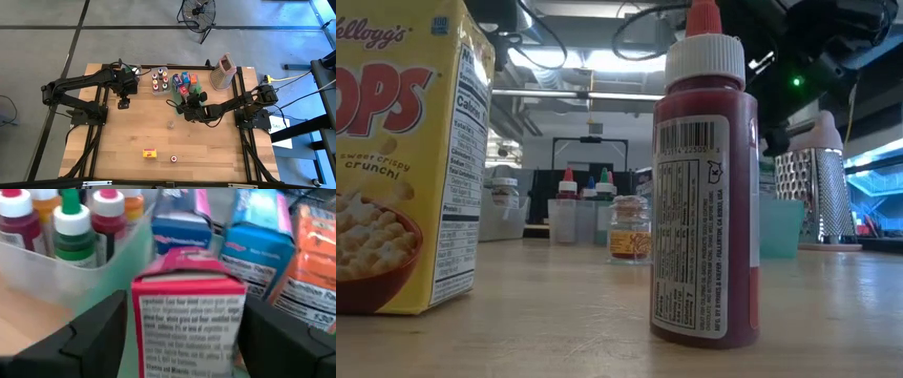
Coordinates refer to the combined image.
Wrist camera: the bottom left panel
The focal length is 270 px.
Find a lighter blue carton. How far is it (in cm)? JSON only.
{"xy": [256, 234], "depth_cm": 16.2}
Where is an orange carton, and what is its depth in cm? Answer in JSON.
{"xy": [328, 259], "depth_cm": 14.7}
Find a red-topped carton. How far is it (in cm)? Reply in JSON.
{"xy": [188, 329], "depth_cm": 9.0}
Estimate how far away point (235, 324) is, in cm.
8.7
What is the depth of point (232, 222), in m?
0.167
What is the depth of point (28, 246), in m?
0.238
